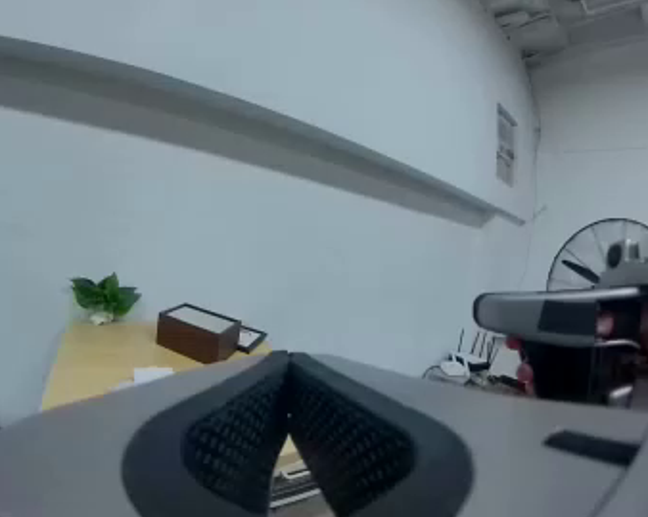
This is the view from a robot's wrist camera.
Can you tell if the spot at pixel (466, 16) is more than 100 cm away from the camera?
yes
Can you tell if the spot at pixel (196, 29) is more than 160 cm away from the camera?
no
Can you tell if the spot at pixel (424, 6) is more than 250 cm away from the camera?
no
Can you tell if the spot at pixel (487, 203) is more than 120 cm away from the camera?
yes
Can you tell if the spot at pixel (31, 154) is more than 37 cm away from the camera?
yes
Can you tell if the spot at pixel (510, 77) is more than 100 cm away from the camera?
yes
